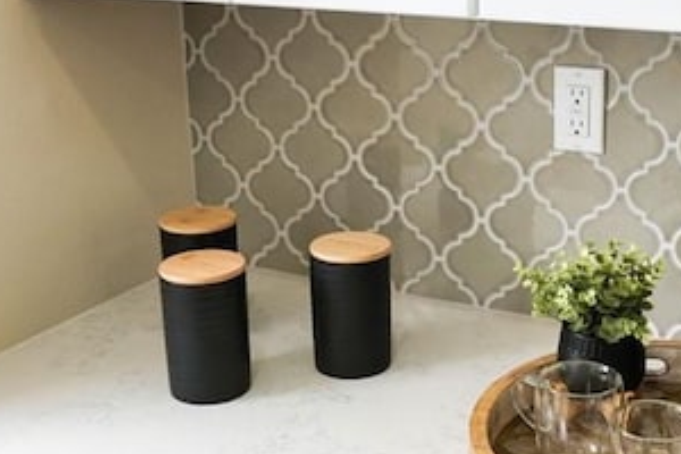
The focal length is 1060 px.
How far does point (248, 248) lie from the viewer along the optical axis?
1.93 metres

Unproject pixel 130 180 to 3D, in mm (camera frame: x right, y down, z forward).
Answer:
(-345, -78, 1818)

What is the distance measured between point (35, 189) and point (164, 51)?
342 mm

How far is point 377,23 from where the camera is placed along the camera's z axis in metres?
1.66

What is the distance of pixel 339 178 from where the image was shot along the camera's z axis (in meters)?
1.78

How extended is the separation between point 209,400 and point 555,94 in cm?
66

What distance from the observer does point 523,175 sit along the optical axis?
1606mm

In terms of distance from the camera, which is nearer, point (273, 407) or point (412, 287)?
point (273, 407)

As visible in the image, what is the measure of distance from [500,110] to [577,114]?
0.42 feet

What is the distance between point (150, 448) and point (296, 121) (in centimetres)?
64

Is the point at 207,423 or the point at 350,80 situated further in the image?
the point at 350,80

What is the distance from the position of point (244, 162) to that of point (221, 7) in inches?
10.4

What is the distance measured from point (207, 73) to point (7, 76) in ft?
1.23

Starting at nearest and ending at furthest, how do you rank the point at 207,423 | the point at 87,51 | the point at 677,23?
the point at 677,23
the point at 207,423
the point at 87,51

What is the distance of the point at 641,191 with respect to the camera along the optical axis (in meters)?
1.51

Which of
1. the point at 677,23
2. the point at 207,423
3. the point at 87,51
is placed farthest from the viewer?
the point at 87,51

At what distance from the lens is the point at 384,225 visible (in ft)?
5.79

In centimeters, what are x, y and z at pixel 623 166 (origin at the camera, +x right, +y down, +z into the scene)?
(41, -9, 151)

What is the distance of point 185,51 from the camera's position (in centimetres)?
187

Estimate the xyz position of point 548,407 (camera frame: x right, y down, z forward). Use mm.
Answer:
(244, 213, 1224)

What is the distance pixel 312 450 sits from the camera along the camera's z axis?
1.33 meters

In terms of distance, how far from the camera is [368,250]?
4.79 feet
